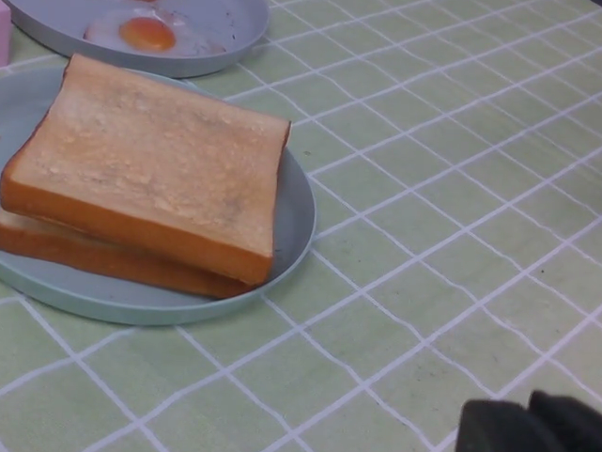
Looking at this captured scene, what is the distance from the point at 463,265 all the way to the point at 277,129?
0.121 m

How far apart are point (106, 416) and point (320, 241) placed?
0.536ft

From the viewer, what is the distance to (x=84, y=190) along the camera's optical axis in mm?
335

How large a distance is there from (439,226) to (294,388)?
6.43 inches

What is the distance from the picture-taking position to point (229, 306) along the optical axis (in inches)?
14.04

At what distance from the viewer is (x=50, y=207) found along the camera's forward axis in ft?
1.078

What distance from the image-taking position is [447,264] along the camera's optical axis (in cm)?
45.2

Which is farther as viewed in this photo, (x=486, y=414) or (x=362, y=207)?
(x=362, y=207)

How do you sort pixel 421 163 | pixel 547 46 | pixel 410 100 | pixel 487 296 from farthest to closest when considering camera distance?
pixel 547 46 → pixel 410 100 → pixel 421 163 → pixel 487 296

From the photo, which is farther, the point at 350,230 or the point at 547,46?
the point at 547,46

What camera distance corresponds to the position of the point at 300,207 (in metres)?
0.425

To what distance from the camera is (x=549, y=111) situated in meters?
0.629

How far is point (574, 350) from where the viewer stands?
42.9cm

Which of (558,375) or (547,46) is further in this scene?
(547,46)

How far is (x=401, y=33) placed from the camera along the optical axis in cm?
66.2

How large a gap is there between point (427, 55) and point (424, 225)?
0.214 meters

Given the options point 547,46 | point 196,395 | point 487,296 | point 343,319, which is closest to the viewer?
point 196,395

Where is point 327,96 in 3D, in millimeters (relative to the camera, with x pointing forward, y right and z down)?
(555, 16, -83)

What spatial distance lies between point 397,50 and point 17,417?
0.429 metres

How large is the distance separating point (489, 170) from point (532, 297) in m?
0.112

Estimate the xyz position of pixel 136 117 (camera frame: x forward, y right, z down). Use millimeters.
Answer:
(389, -76, -50)

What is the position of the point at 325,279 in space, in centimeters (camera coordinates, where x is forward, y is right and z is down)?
(41.2, 1.2, 2.6)

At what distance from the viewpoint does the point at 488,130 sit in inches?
22.86
